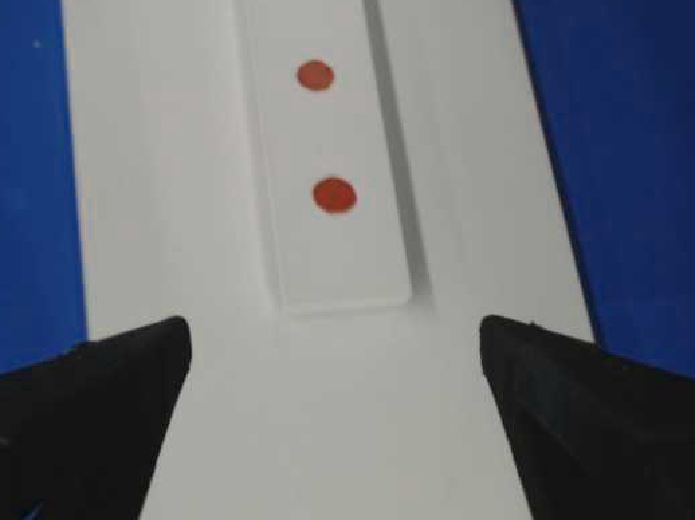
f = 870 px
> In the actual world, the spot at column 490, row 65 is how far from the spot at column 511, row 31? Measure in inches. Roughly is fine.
I get 1 in.
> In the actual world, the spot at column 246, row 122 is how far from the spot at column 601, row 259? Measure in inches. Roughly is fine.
I get 7 in.
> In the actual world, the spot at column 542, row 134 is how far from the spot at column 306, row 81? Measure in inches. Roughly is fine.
I get 4 in.
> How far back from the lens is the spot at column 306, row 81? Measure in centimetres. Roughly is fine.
Its depth is about 41 cm.
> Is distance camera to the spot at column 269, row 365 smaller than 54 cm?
Yes
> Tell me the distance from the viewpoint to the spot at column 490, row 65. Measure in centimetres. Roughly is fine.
It's about 42 cm away.
